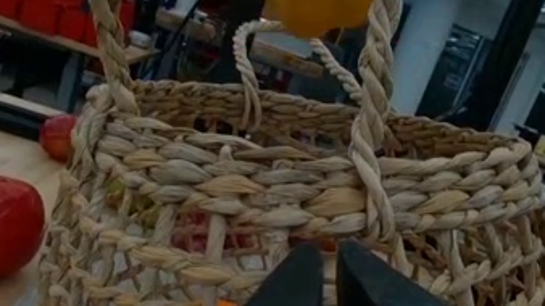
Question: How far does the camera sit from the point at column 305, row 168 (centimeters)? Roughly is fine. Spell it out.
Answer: Seventeen centimetres.

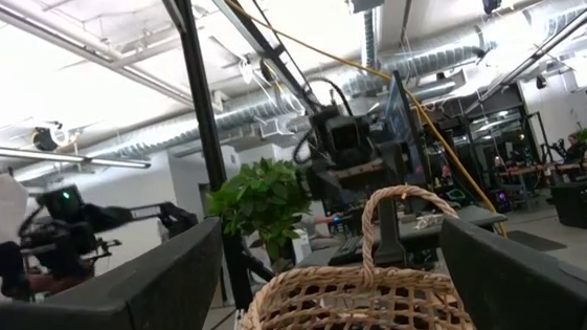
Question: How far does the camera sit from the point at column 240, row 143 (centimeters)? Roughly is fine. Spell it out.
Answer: Five hundred eighty-three centimetres.

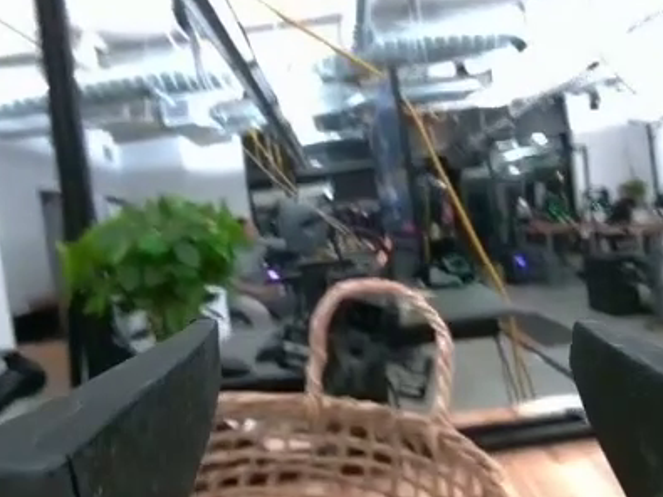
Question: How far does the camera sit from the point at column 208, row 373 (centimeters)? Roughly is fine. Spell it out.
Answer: Ten centimetres.

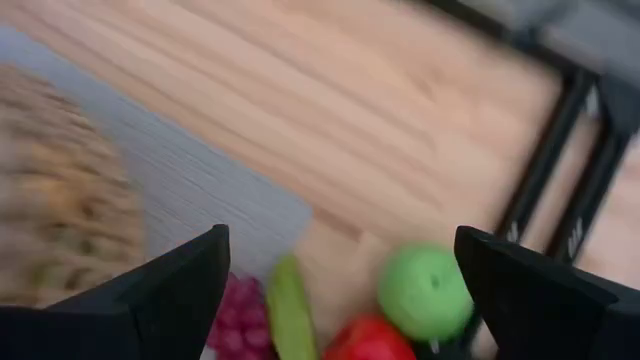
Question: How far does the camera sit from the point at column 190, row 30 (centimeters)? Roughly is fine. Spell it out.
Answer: Thirty-five centimetres.

